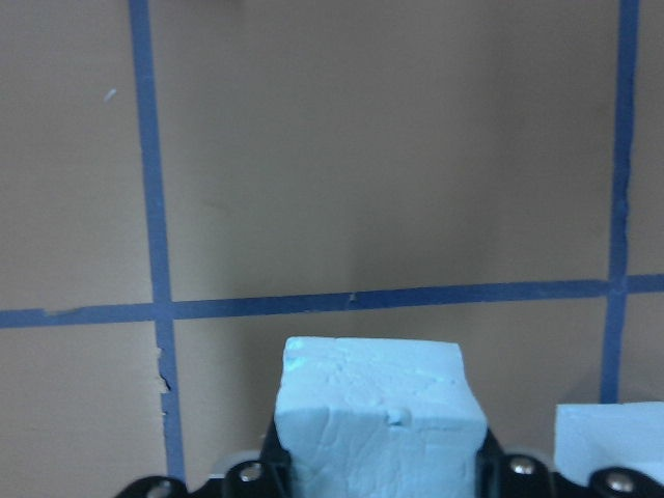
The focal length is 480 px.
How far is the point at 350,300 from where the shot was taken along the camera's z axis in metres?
0.255

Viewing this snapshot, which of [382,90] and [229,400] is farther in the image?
[229,400]

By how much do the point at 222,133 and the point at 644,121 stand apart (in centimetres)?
21.4

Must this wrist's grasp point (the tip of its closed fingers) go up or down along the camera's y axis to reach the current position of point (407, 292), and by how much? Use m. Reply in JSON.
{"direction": "up", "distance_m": 0.036}

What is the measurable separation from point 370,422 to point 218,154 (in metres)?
0.166

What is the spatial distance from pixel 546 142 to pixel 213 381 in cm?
21.5

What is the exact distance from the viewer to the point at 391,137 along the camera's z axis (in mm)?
245

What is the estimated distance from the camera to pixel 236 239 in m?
0.252

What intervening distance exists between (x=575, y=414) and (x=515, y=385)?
0.105 feet

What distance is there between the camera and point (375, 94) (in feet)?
0.794

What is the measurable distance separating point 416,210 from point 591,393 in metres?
0.139

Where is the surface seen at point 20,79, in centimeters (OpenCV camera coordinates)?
(-16.0, -8.7, 24.4)

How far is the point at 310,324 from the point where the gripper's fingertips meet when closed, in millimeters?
102

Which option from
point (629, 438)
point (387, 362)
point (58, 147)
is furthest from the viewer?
point (58, 147)

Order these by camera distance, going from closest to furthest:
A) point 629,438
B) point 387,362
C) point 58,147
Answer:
1. point 387,362
2. point 629,438
3. point 58,147

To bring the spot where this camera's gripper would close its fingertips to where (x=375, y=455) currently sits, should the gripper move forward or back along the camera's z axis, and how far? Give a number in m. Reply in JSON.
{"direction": "back", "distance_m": 0.030}

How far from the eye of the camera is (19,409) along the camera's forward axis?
265 millimetres

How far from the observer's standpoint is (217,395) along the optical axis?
26.3 cm

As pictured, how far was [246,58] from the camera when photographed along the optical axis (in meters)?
0.241

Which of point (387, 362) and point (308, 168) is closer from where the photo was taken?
point (387, 362)

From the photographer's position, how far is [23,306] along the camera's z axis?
0.846 ft

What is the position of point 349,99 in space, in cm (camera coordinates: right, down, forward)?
(0.7, -7.7, 24.3)

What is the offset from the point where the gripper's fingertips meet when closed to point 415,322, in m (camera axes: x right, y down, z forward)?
(0.031, -0.020, 0.096)

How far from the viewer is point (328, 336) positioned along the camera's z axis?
10.15 inches

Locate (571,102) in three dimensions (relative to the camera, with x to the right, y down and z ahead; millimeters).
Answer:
(119, -75, 241)

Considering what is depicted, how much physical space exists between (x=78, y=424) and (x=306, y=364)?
18.3 centimetres
